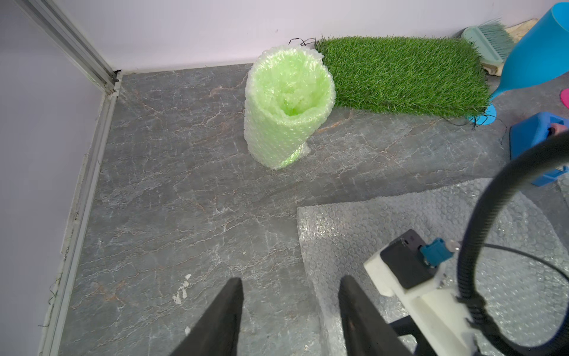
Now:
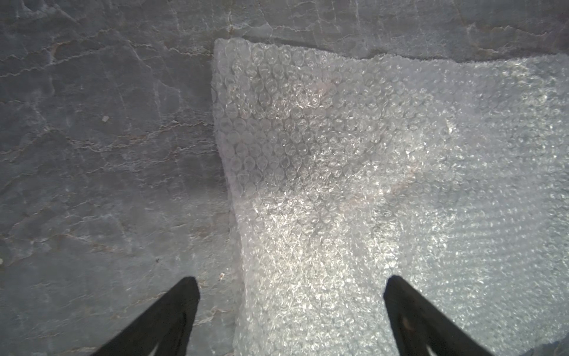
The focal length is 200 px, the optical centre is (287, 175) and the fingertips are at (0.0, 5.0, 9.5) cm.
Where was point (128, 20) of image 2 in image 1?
[254, 207]
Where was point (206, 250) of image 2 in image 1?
[295, 328]
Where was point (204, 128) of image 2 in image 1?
[288, 250]
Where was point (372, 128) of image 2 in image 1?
[381, 235]
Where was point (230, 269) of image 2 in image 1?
[310, 341]
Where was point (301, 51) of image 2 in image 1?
[335, 204]
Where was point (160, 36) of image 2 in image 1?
[267, 211]
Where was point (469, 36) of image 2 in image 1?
[418, 179]
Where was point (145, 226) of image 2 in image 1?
[261, 312]
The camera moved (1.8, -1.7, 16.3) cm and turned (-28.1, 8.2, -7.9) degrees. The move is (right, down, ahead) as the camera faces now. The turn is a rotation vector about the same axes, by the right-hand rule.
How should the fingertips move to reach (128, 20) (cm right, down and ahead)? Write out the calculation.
Match in image 1: (254, 207)
Lens distortion: small
With the camera's turn undone = (254, 207) rotated by (28.1, -8.2, 7.9) degrees = (223, 98)
Disparity in x = 223 - 128 = 95 px
Pixels from centre = 223 - 287 = -64 px
Depth = (focal length * move right - pixels from centre * move ahead) / disparity = (200 * 1.8 - (-64) * 16.3) / 95 = (360 - (-1043.2)) / 95 = 1403.2 / 95 = 14.8 cm
Right of the camera ~ -11.9 cm
Down from the camera ~ -10.9 cm
Offset = (right, down, depth) - fingertips = (-11.9, -10.9, 14.8) - (0.0, 5.0, 9.5) = (-11.9, -15.9, 5.3) cm
Would the fingertips close on that exact spot? no
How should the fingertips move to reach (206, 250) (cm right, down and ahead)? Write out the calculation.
Match in image 1: (295, 328)
Lens distortion: small
With the camera's turn undone = (295, 328) rotated by (28.1, -8.2, 7.9) degrees = (256, 207)
Disparity in x = 256 - 206 = 50 px
Pixels from centre = 256 - 287 = -31 px
Depth = (focal length * move right - pixels from centre * move ahead) / disparity = (200 * 1.8 - (-31) * 16.3) / 50 = (360 - (-505.3)) / 50 = 865.3 / 50 = 17.3 cm
Right of the camera ~ -7.0 cm
Down from the camera ~ 6.1 cm
Offset = (right, down, depth) - fingertips = (-7.0, 6.1, 17.3) - (0.0, 5.0, 9.5) = (-7.0, 1.1, 7.8) cm
Would the fingertips close on that exact spot? no
